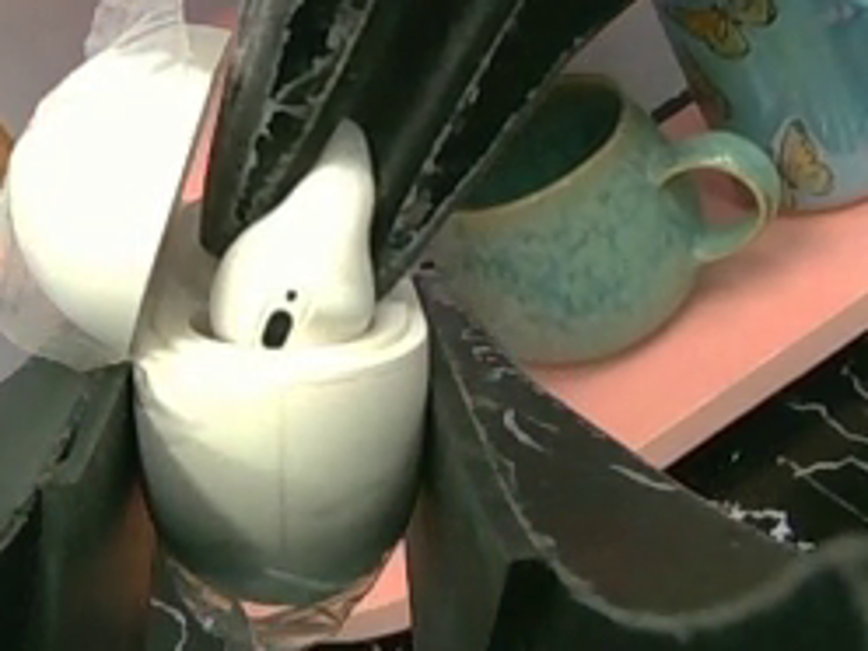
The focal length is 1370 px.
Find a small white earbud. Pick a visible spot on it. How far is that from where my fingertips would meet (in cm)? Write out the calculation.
Where the fingertips would meet: pixel (281, 309), depth ~ 14.9 cm
Small white earbud: pixel (288, 285), depth ~ 10.3 cm
Forward = object depth - fingertip depth = 10.3 - 14.9 = -4.6 cm
Right of the fingertips ~ 0.1 cm
Down from the fingertips ~ -0.8 cm
Total distance = sqrt(forward**2 + right**2 + down**2) = sqrt((-4.6)**2 + 0.1**2 + (-0.8)**2) = 4.7 cm
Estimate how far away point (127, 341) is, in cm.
10.4
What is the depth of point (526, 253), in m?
0.508
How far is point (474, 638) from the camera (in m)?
0.078
